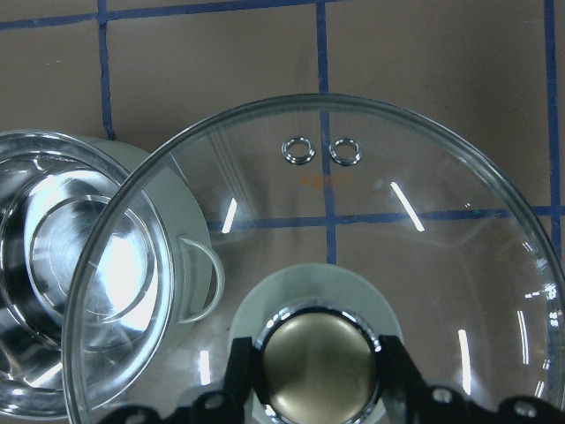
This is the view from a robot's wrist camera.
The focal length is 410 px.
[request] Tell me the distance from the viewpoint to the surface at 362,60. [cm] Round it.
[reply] 44 cm
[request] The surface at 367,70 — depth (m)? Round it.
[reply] 0.44 m
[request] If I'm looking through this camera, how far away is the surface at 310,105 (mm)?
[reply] 221 mm
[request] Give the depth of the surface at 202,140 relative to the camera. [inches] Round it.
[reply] 9 in
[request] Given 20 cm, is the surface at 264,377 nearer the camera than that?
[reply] Yes
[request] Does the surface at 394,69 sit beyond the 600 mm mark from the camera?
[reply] No
